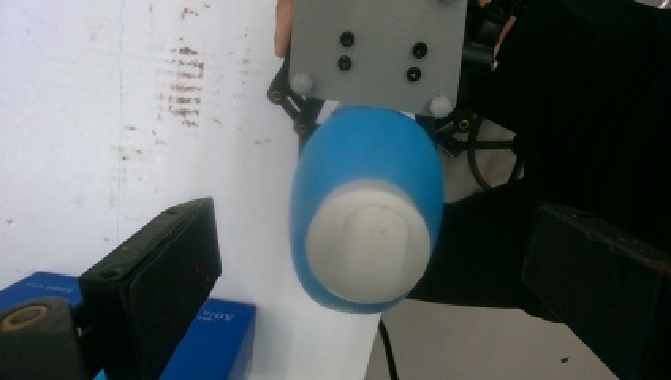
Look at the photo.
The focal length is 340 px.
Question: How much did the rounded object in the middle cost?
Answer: I can't tell its price from the photo.

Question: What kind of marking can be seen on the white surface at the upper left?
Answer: It has a column of short, brownish smudges and scuffs.

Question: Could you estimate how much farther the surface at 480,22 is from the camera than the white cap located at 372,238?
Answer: About 0.041 m further away.

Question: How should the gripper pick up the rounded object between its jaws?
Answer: Close gently on its curved sides

